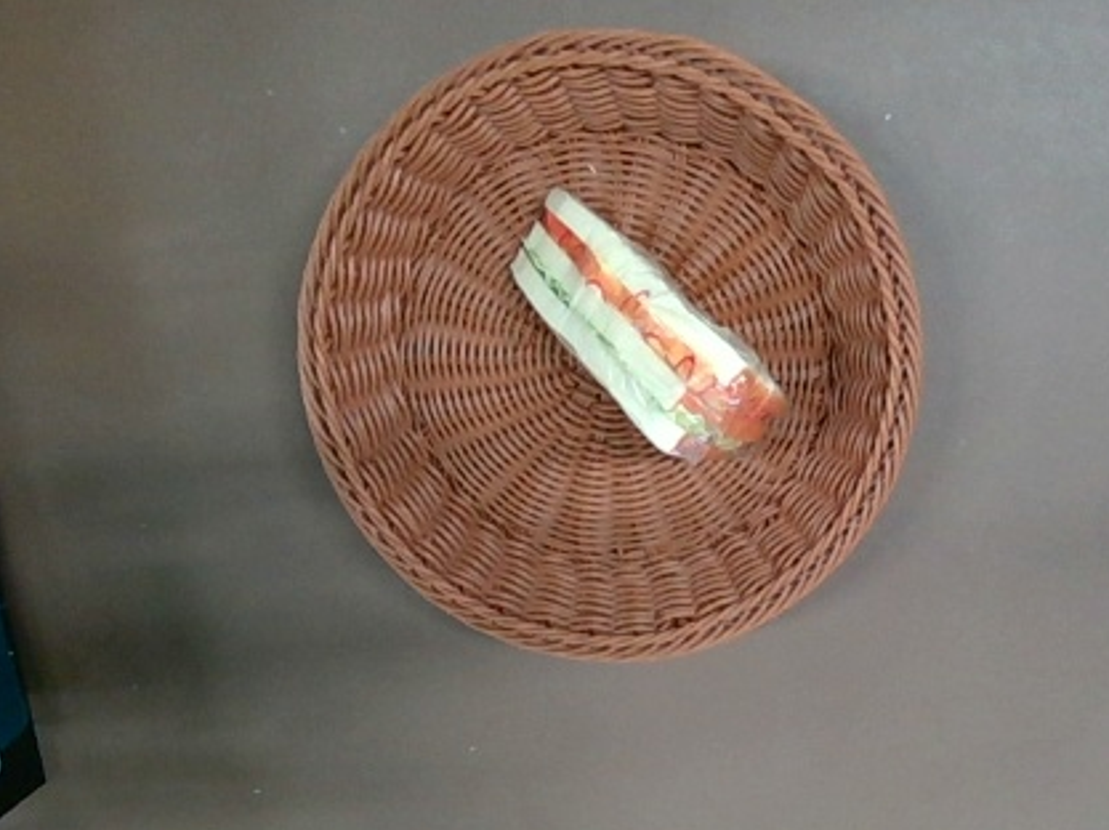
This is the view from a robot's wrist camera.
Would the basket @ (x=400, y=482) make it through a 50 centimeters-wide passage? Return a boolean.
true
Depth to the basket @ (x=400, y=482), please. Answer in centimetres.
52.7
